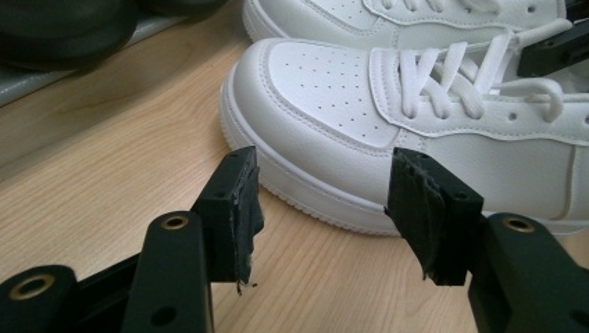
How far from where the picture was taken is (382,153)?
150 millimetres

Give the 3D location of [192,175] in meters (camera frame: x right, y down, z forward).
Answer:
(-0.058, 0.005, 0.172)

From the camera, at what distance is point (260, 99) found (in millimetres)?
148

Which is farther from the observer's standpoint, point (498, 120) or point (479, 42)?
point (479, 42)

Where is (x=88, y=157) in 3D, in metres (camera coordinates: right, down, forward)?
(-0.110, -0.005, 0.159)

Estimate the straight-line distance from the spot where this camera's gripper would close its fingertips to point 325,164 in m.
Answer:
0.040

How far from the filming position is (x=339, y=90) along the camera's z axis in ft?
0.498

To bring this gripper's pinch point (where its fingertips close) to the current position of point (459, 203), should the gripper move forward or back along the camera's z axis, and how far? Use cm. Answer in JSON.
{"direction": "back", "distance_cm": 4.6}

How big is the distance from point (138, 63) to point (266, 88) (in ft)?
0.349

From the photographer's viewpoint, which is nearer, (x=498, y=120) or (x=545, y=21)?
(x=498, y=120)

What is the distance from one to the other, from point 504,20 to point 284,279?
0.653 feet

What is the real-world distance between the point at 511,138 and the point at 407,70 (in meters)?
0.060

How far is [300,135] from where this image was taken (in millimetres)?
147

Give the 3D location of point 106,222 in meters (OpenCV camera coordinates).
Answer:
(-0.092, 0.028, 0.147)

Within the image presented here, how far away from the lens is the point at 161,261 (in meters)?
0.059

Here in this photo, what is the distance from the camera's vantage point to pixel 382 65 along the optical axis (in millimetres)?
156

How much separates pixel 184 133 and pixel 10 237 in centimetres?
9.3

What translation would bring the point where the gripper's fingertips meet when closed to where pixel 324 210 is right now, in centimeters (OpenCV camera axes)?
(0.7, 2.2, 5.8)

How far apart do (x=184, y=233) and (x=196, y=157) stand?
11.7cm

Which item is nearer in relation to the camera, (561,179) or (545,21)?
(561,179)

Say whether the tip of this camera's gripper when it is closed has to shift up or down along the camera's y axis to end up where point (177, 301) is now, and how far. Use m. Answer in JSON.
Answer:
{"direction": "down", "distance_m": 0.021}

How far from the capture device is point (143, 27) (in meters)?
0.202

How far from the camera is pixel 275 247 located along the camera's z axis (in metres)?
0.166

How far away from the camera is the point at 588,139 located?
5.48 inches

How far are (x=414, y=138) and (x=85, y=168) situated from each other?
0.170 metres
